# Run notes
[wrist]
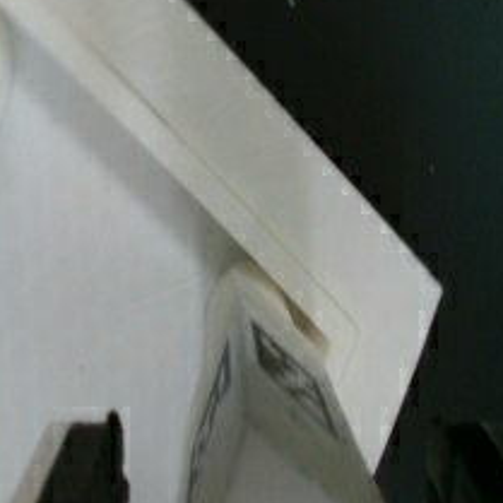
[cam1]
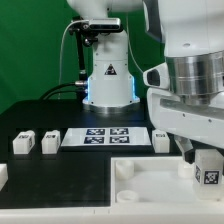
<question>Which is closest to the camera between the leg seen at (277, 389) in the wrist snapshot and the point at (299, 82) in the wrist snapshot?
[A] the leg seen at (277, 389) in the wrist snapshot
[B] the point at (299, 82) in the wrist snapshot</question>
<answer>A</answer>
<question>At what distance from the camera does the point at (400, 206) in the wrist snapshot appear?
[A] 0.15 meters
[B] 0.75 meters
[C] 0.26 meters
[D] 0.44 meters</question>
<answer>A</answer>
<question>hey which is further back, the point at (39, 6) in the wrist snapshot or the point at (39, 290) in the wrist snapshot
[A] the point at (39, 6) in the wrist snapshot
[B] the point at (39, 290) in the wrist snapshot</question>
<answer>B</answer>
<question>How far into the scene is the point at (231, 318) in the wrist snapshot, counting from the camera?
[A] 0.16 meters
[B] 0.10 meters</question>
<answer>B</answer>
